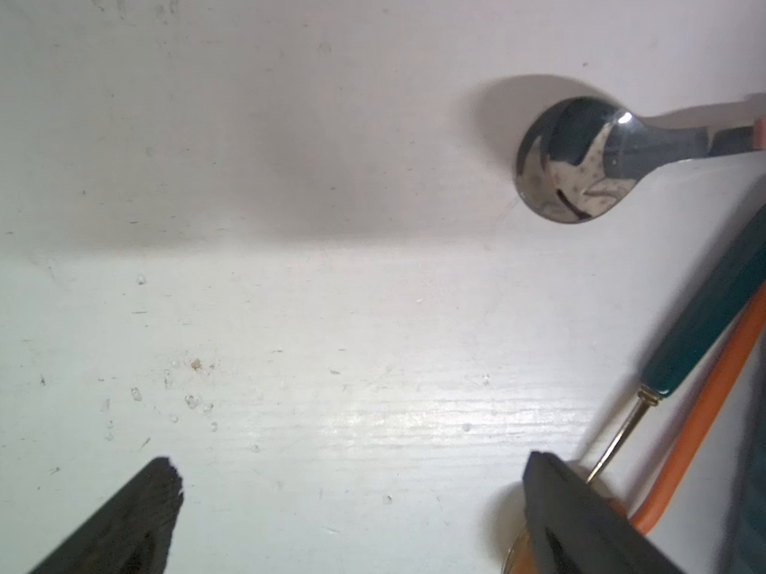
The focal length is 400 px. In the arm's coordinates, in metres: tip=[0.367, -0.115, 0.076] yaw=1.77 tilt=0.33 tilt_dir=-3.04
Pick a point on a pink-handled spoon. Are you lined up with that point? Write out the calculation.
Pink-handled spoon: pixel (574, 159)
Where the gripper would land: (353, 357)
Offset right in the picture: about 0.068 m
Offset up in the picture: about 0.071 m
Picture right, in the arm's axes = (cos(yaw), sin(yaw)) = (cos(1.77), sin(1.77)) = (-0.198, 0.980)
Picture up, in the arm's axes = (-sin(yaw), cos(yaw)) = (-0.980, -0.198)
Move = offset right * picture right + offset up * picture up = 0.068 * (-0.198, 0.980) + 0.071 * (-0.980, -0.198) = (-0.083, 0.053) m
Target = tip + move = (0.367, -0.115) + (-0.083, 0.053) = (0.284, -0.062) m
Length of the move = sqrt((-0.083)^2 + 0.053^2) = 0.098 m
Lined up (within 0.02 m)? 0.098 >= 0.02, so no
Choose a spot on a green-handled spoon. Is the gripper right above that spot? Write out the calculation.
Green-handled spoon: pixel (718, 298)
Where the gripper would land: (353, 357)
Offset right in the picture: about 0.139 m
Offset up in the picture: about 0.023 m
Picture right, in the arm's axes = (cos(yaw), sin(yaw)) = (cos(1.77), sin(1.77)) = (-0.198, 0.980)
Picture up, in the arm's axes = (-sin(yaw), cos(yaw)) = (-0.980, -0.198)
Move = offset right * picture right + offset up * picture up = 0.139 * (-0.198, 0.980) + 0.023 * (-0.980, -0.198) = (-0.050, 0.132) m
Target = tip + move = (0.367, -0.115) + (-0.050, 0.132) = (0.317, 0.017) m
Length of the move = sqrt((-0.050)^2 + 0.132^2) = 0.141 m
Lined up (within 0.02 m)? 0.141 >= 0.02, so no
